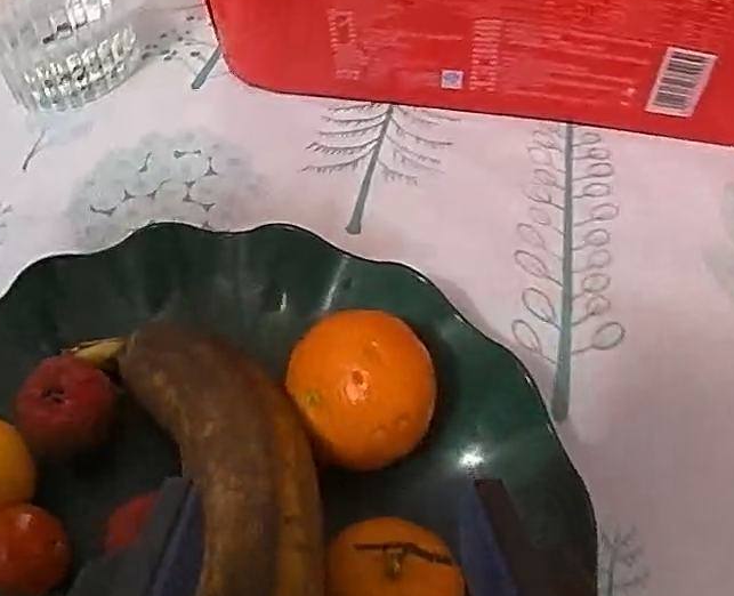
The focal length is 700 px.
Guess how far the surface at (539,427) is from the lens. 19.8 cm
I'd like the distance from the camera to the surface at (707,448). 21.8 cm
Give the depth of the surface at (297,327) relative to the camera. 23.0 cm
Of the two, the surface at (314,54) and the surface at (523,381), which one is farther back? the surface at (314,54)
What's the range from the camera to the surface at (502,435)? 20.0 cm
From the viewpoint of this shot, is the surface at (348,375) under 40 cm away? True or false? true
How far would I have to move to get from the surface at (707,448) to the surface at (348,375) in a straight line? 13.0 cm
